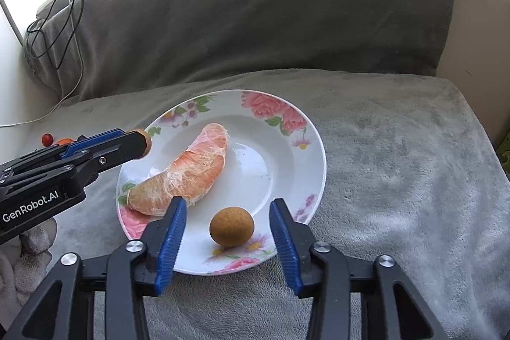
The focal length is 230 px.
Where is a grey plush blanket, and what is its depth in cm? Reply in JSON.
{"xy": [417, 188], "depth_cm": 14.0}
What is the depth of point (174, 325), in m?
0.124
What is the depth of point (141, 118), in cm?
29.8
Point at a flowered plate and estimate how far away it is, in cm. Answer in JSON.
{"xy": [276, 156], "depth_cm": 19.5}
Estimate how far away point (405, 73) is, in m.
0.250
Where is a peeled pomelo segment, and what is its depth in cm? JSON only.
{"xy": [190, 176], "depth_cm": 17.6}
